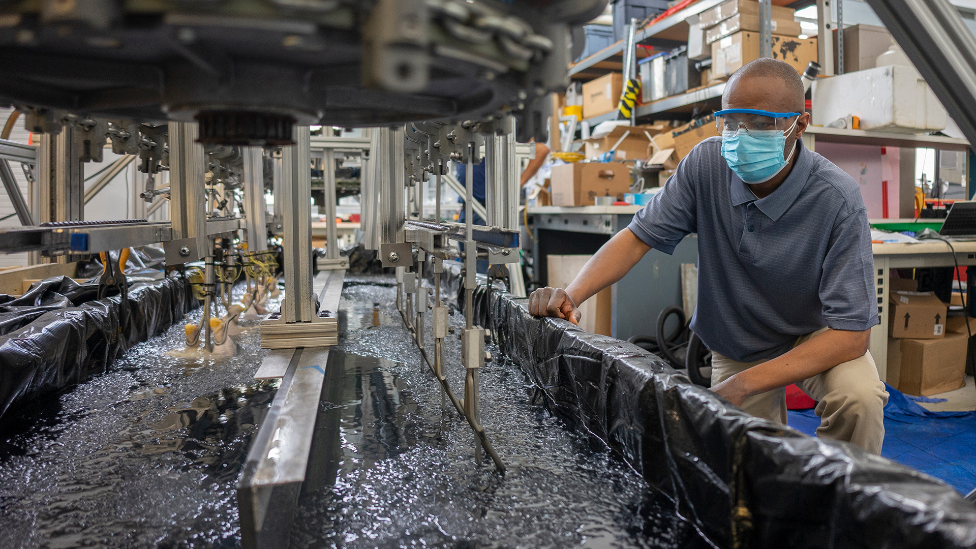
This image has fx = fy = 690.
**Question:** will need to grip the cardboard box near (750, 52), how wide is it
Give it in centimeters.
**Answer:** 40.2

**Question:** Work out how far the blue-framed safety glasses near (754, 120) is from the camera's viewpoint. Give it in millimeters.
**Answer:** 1299

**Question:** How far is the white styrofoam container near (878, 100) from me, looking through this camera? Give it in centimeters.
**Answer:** 259.5

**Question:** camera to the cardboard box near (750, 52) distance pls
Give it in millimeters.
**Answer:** 2804

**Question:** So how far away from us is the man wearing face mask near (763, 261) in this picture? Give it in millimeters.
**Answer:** 1328

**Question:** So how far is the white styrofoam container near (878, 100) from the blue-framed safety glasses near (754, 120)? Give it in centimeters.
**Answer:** 165.6

